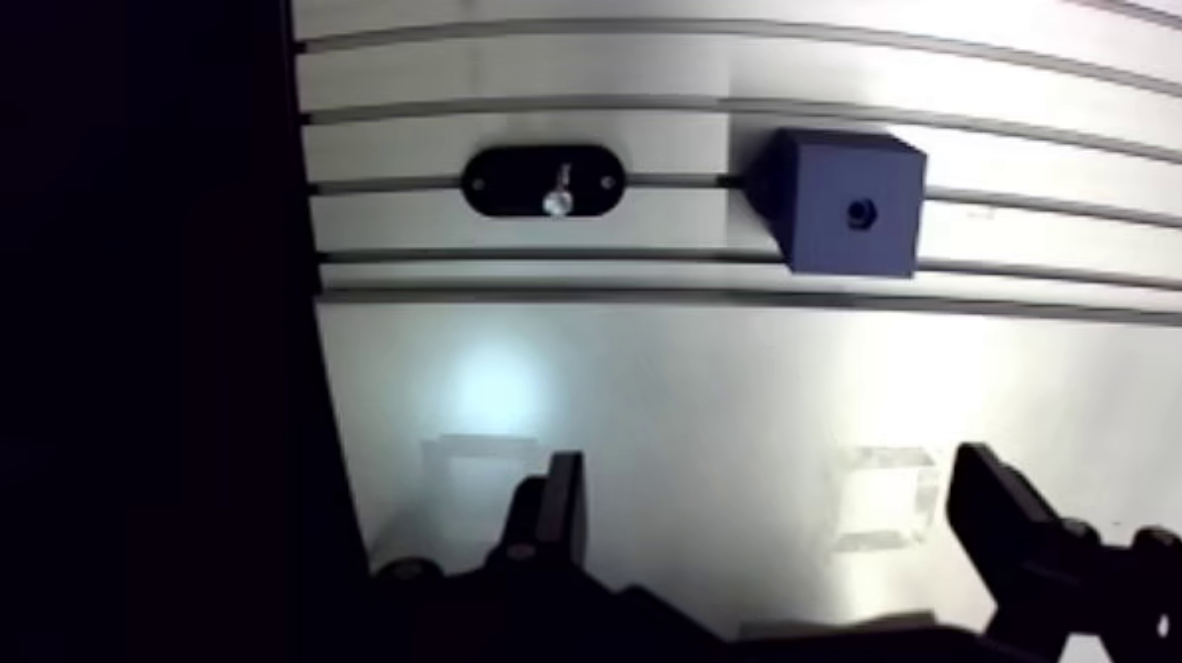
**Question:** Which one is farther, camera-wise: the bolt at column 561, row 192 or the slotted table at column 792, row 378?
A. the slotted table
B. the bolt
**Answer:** A. the slotted table

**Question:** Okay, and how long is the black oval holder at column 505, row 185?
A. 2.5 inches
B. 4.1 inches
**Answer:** B. 4.1 inches

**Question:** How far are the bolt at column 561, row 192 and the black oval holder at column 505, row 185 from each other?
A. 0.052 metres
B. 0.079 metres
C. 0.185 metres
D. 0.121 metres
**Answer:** A. 0.052 metres

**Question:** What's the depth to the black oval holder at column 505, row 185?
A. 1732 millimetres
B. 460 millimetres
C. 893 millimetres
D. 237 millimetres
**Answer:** B. 460 millimetres

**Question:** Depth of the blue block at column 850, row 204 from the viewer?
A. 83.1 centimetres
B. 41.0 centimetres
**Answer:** B. 41.0 centimetres

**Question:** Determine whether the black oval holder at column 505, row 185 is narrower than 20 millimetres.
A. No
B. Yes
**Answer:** A. No

